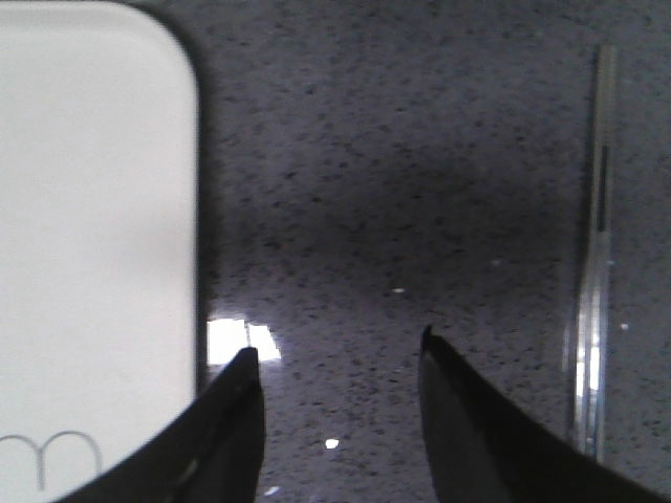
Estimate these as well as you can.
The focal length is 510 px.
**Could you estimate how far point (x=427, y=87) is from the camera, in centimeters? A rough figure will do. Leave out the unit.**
21

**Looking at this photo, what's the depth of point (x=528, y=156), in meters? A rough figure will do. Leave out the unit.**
0.21

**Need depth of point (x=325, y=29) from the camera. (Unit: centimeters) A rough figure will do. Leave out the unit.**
20

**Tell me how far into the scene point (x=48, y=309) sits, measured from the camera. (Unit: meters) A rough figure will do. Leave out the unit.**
0.20

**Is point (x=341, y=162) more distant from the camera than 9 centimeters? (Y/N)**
Y

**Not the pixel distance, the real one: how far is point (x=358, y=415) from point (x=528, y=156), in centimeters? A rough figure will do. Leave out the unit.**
13

